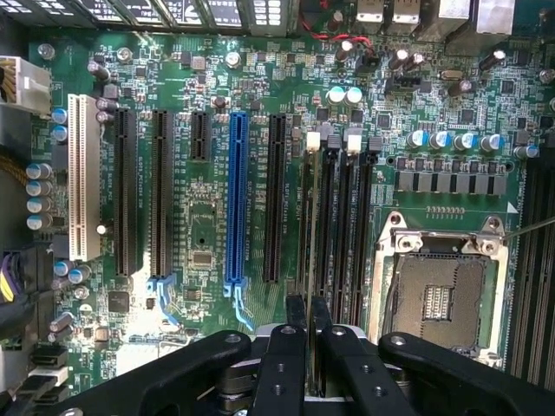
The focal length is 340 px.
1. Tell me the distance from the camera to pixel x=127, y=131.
About 17.4 cm from the camera.
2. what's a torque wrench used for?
it's used to tighten bolts or nuts to a set torque.
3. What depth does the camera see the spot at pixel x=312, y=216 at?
18.1 cm from the camera.
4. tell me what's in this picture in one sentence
a black gripper reaches over a green computer motherboard with several long expansion slots, small capacitors and an empty-looking cpu socket.
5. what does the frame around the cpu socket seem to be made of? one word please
metal
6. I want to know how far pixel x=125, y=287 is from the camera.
Pixel x=125, y=287 sits about 19.2 cm away.
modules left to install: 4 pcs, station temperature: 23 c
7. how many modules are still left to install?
there are 4 pcs left to install.
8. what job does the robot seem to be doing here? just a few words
handling a memory stick at its slot
